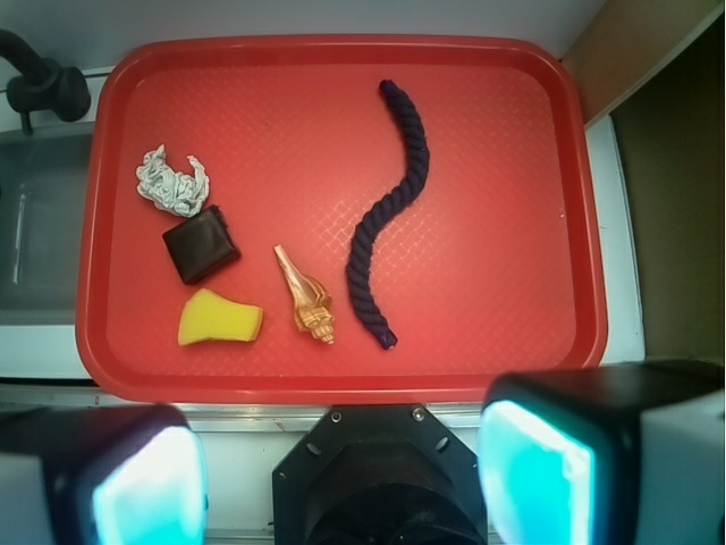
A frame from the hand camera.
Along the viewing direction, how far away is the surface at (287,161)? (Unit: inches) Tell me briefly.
Estimated at 12.0 inches.

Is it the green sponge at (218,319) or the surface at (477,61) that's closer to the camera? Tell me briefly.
Going with the green sponge at (218,319).

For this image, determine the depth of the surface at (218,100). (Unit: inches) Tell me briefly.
12.2 inches from the camera.

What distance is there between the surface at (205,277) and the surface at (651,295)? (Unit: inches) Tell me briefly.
I'd say 14.0 inches.

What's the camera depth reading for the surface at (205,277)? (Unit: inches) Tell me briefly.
That's 11.5 inches.

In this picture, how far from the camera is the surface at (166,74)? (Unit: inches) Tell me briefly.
The depth is 12.4 inches.

